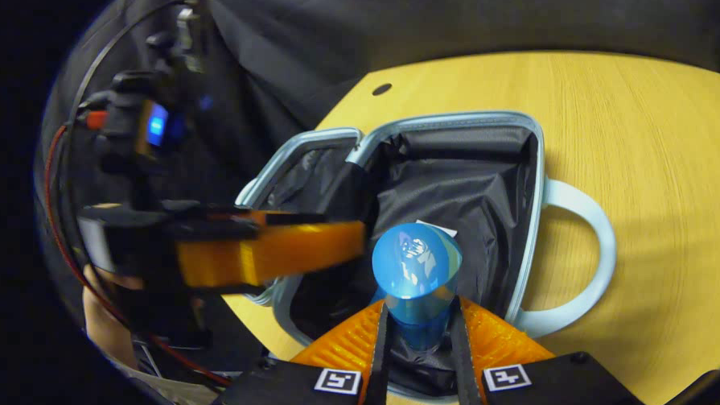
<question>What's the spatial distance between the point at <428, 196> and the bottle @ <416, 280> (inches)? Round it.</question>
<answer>10</answer>
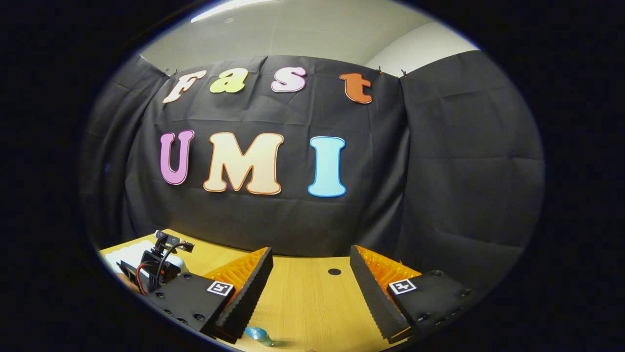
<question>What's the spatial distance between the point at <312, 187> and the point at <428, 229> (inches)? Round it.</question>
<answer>26</answer>
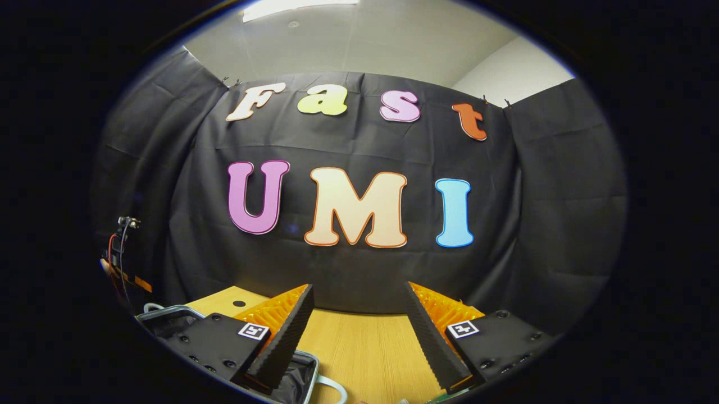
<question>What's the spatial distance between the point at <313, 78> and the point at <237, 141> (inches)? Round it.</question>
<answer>23</answer>
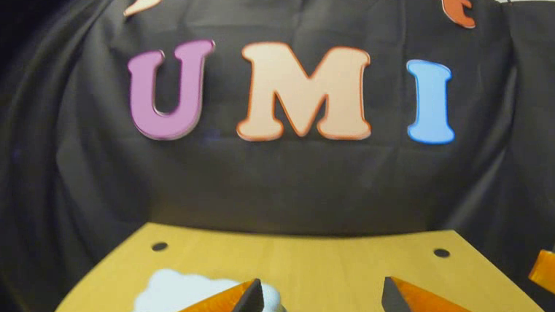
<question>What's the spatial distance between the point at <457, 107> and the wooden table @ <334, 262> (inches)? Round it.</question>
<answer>25</answer>
